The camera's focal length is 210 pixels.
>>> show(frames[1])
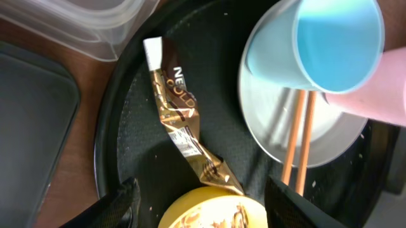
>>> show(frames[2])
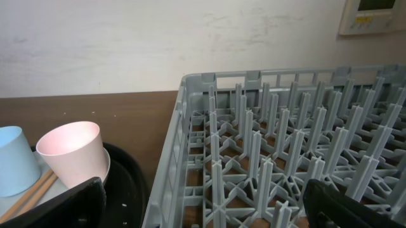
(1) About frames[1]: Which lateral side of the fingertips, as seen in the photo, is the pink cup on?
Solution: right
